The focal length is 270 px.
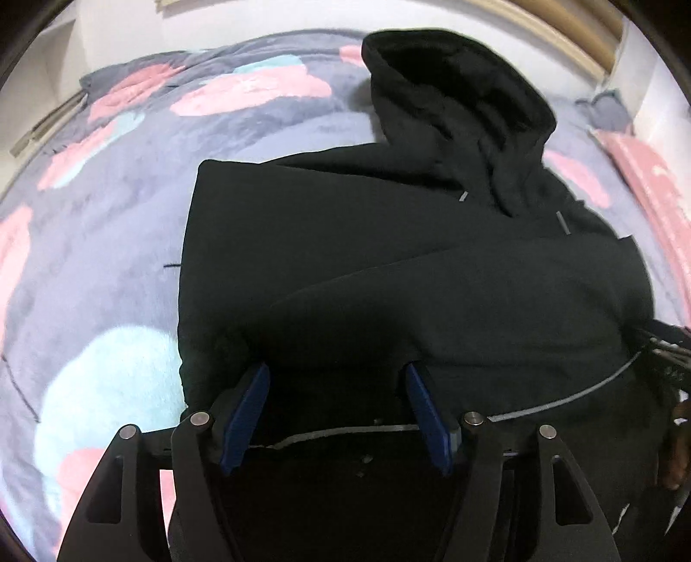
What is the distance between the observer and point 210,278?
0.136 meters

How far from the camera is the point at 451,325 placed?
127mm

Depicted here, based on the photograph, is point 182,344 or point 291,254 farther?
point 291,254

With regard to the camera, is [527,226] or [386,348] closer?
[386,348]

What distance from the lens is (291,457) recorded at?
10.5cm

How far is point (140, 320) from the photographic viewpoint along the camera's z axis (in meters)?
0.140

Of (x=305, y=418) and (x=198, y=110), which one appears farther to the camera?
(x=198, y=110)

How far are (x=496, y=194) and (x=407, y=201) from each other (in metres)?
0.104

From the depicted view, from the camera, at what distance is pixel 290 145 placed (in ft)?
0.772

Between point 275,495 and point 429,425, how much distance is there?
0.070m

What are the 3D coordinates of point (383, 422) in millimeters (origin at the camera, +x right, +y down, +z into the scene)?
(20, 60, 114)

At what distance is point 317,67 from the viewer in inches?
13.84

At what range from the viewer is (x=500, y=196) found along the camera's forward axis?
196 millimetres

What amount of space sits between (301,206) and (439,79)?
1.010 feet

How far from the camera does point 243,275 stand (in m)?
0.138

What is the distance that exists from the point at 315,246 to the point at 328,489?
125 mm

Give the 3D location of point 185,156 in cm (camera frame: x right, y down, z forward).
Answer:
(-16.4, -14.6, 22.1)

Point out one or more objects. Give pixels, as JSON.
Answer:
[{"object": "grey-blue blanket", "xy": [108, 242]}, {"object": "black hooded fleece jacket", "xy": [389, 260]}]
